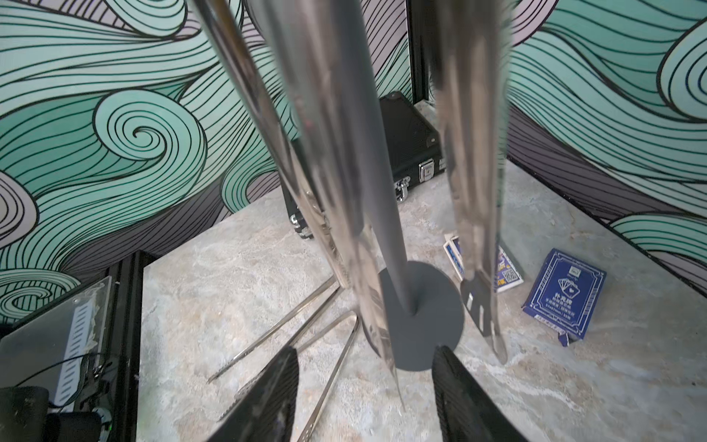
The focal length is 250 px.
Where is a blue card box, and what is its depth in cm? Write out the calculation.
Location: (564, 294)
Opposite edges: (550, 327), (582, 260)
Size in pixels = √((582 − 550)² + (327 − 260)²) = 74 px
Actual size ≈ 9.7 cm
Distance from the camera = focal length × actual size / size in pixels = 250 × 9.7 / 74 = 32.8 cm
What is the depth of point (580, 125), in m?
0.350
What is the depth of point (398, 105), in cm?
52.1
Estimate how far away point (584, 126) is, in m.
0.345
